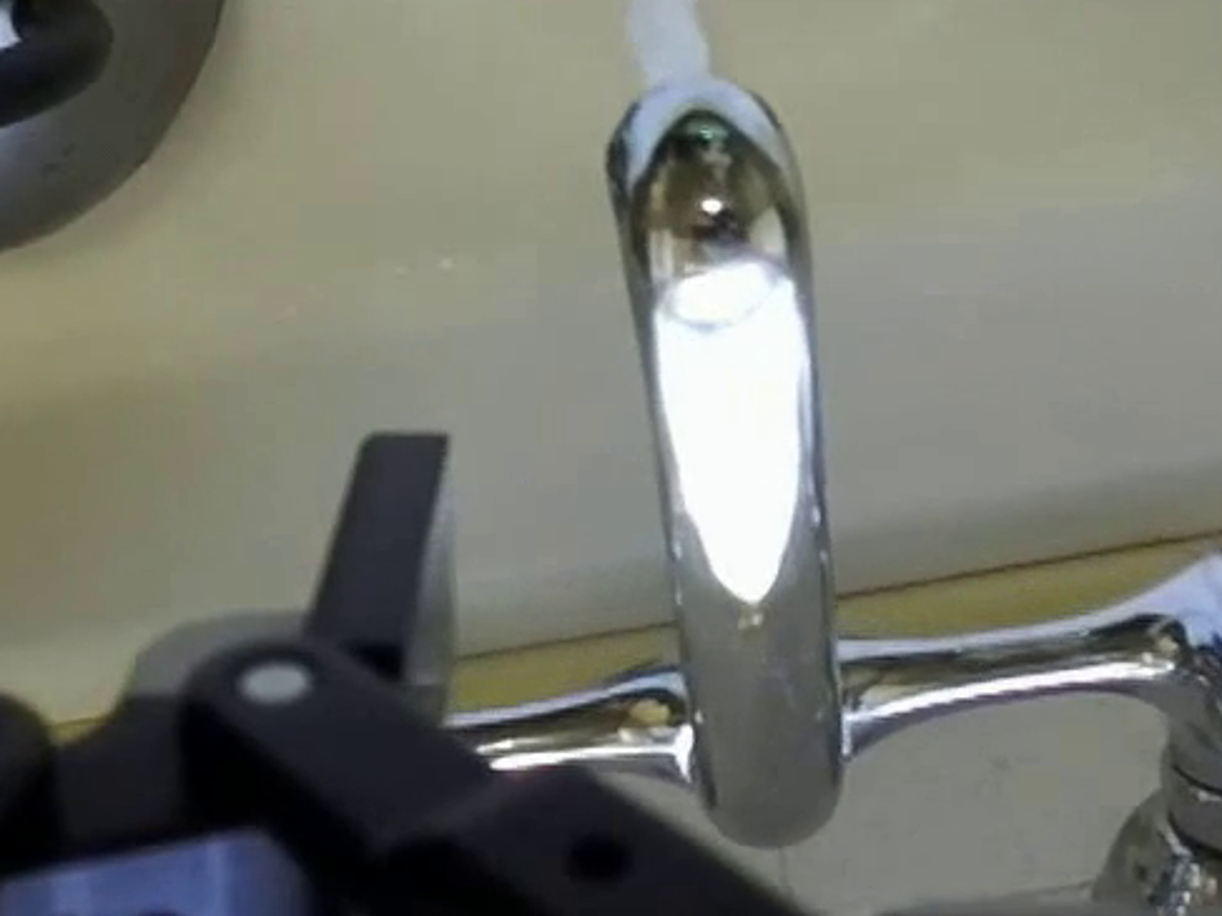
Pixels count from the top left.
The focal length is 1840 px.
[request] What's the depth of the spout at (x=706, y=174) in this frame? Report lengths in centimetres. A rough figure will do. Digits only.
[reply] 27
